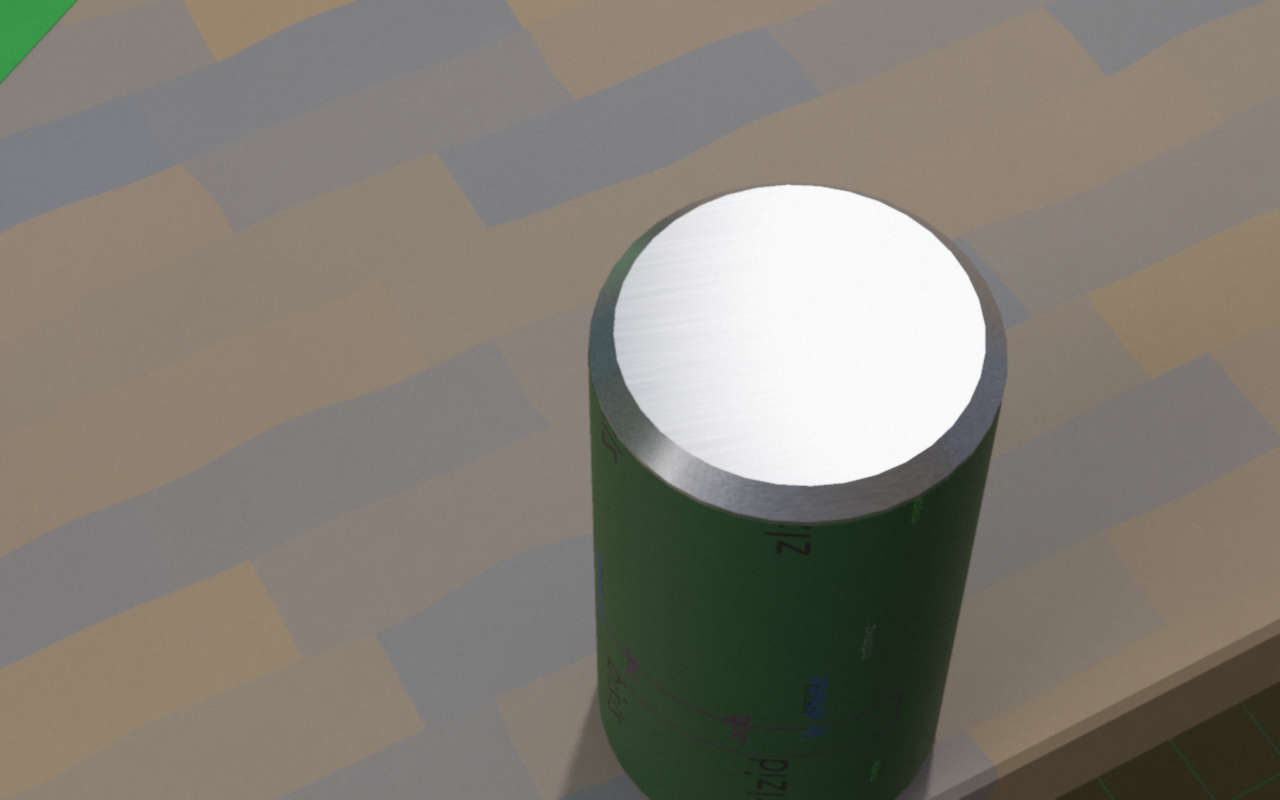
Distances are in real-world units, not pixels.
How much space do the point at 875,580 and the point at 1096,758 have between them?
13.0cm

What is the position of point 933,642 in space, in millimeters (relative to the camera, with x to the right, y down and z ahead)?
(50, 41, 446)

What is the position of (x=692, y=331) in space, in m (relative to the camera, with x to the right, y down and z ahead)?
(0.008, -0.011, 0.407)

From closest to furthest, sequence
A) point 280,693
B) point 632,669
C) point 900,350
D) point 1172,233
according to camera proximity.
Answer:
point 900,350, point 632,669, point 280,693, point 1172,233

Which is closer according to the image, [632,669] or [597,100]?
[632,669]

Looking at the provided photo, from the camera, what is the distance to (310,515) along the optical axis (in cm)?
53.2

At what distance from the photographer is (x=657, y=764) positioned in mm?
476

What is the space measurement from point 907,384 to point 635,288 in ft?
0.150

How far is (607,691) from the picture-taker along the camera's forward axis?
481 millimetres

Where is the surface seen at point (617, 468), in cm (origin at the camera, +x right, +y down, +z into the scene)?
(-0.4, 1.1, 40.9)

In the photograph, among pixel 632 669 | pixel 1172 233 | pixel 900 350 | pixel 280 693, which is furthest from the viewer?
pixel 1172 233

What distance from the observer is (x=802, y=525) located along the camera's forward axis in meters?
0.393

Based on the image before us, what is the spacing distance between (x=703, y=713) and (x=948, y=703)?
0.251 feet

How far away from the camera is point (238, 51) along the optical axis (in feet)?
1.983

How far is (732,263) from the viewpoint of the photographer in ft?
1.361

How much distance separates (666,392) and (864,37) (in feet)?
0.745

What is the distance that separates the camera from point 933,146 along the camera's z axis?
58.8 centimetres

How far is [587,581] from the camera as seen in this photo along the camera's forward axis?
52.3 cm

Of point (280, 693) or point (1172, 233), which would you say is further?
point (1172, 233)

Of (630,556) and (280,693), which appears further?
(280,693)

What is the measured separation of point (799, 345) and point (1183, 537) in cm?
15.4

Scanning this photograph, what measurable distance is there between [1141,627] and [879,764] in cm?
7.6

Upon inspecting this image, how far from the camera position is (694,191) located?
580 mm
